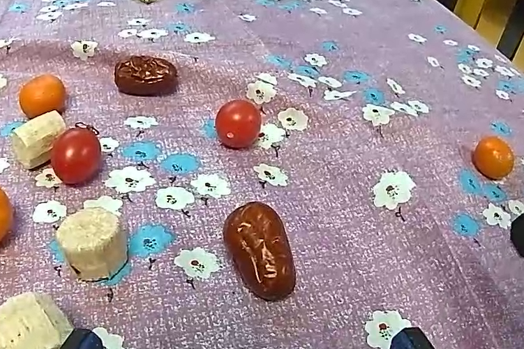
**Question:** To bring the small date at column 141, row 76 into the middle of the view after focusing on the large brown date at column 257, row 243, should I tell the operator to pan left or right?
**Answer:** left

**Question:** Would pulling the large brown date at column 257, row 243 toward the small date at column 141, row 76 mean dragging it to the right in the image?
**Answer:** no

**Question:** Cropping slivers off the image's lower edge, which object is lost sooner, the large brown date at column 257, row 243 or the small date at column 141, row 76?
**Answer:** the large brown date

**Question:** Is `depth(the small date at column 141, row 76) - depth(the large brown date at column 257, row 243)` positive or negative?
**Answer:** positive

